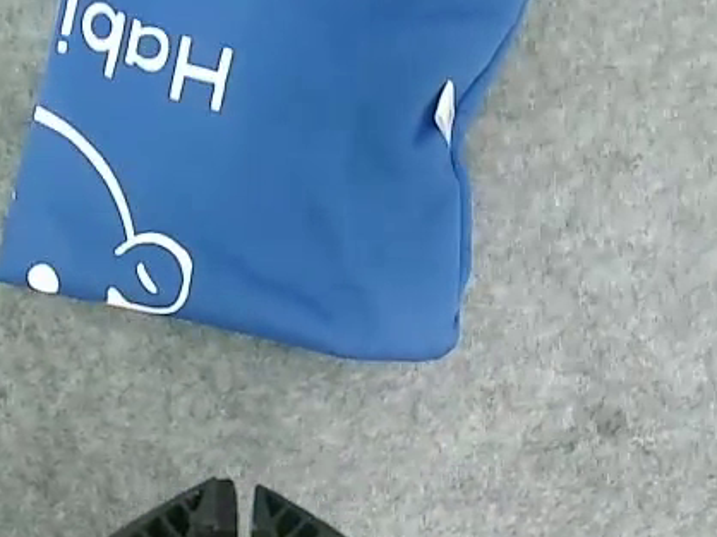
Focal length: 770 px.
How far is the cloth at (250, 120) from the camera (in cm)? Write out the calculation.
Real size ~ 13.7 cm
Endpoints: (45, 76), (464, 166)
Size in the image = sqrt((464 - 45)**2 + (166 - 76)**2) = 429 px
Distance from the camera = focal length * real size / size in the image = 770 * 13.7 / 429 = 24.6 cm
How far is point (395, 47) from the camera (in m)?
0.248
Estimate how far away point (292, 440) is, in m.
0.283
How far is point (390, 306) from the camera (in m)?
0.254
